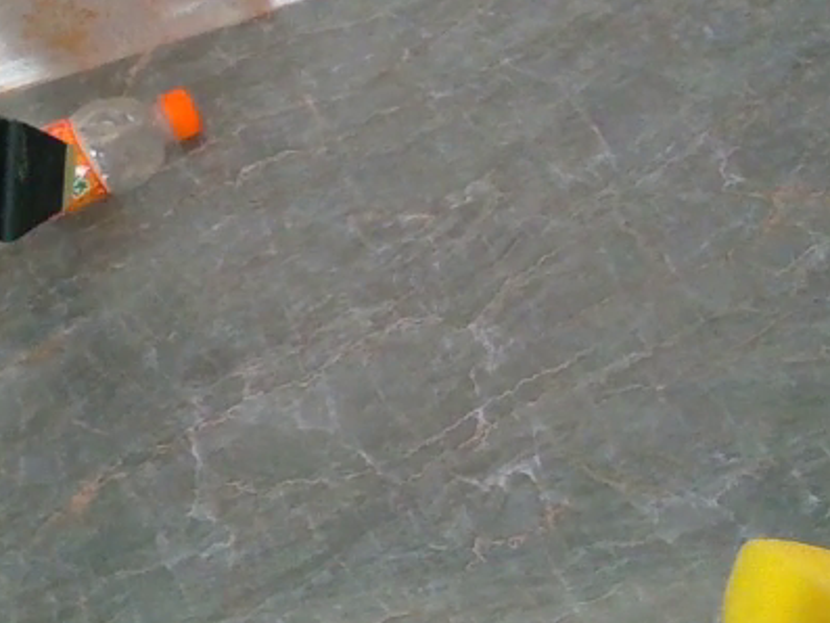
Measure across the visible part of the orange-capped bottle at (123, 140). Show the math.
True span ~ 5.4 cm
Edge pixels: (107, 98), (140, 182)
Span in pixels = sqrt((140 - 107)**2 + (182 - 98)**2) = 90 px
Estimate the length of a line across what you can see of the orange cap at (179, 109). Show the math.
True span ~ 3.0 cm
Edge pixels: (171, 92), (194, 137)
Span in pixels = sqrt((194 - 171)**2 + (137 - 92)**2) = 51 px
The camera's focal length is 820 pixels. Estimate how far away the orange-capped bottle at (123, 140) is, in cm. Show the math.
Depth = focal length * true span / span in pixels = 820 * 5.4 / 90 = 49.2 cm
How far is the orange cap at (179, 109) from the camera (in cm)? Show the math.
Depth = focal length * true span / span in pixels = 820 * 3.0 / 51 = 48.2 cm
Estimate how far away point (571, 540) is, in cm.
31.9
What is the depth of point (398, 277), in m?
0.42
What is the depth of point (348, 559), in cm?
34.1
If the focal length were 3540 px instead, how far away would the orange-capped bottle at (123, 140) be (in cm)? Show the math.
Depth = focal length * true span / span in pixels = 3540 * 5.4 / 90 = 212.4 cm
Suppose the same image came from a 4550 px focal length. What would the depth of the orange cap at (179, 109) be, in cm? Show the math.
Depth = focal length * true span / span in pixels = 4550 * 3.0 / 51 = 267.6 cm
